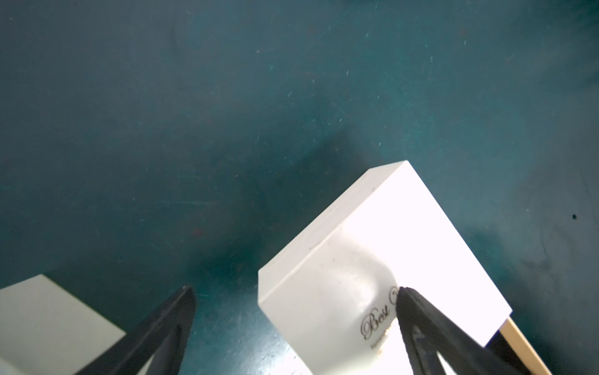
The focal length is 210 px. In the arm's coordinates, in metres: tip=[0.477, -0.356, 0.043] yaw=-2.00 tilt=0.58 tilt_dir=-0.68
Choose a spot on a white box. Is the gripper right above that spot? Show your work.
White box: pixel (383, 240)
Spot straight below the gripper: (297, 301)
Gap right in the picture ≈ 0.036 m
Gap up in the picture ≈ 0.026 m
Picture right, in the arm's axes = (cos(yaw), sin(yaw)) = (cos(-2.00), sin(-2.00)) = (-0.416, -0.909)
Picture up, in the arm's axes = (-sin(yaw), cos(yaw)) = (0.909, -0.416)
Move = gap right × picture right + gap up × picture up = 0.036 × (-0.416, -0.909) + 0.026 × (0.909, -0.416) = (0.009, -0.044) m
New position = tip + move = (0.477, -0.356) + (0.009, -0.044) = (0.486, -0.400) m
Distance to move = √(0.009² + (-0.044)²) = 0.045 m
Lined up (within 0.02 m)? 0.045 ≥ 0.02, so no
